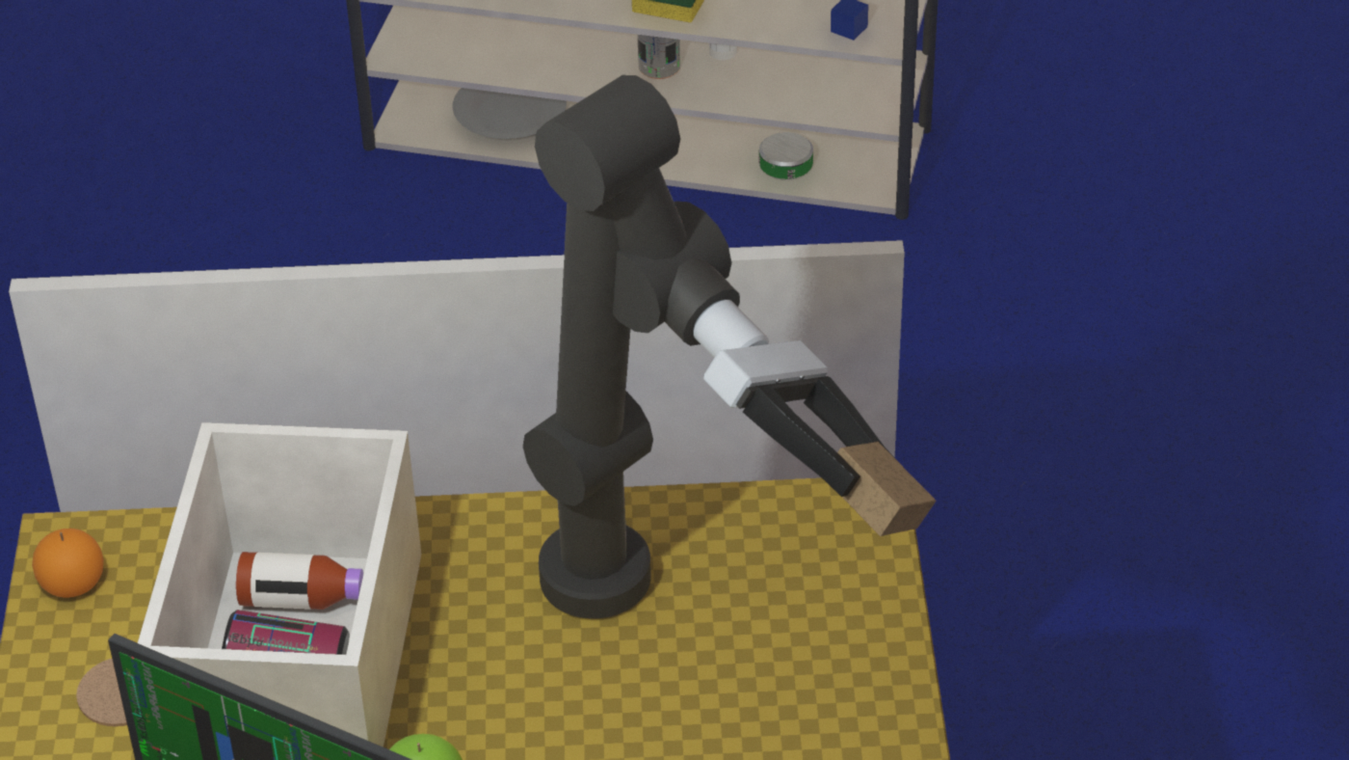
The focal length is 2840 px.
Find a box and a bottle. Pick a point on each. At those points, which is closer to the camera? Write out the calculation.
Box: at (885, 490), depth ~ 233.7 cm
Bottle: at (294, 581), depth ~ 274.6 cm
Comparison: 233.7 < 274.6
Closer to the camera: box
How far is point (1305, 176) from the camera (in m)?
4.442
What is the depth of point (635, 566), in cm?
277.1
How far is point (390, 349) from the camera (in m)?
3.000
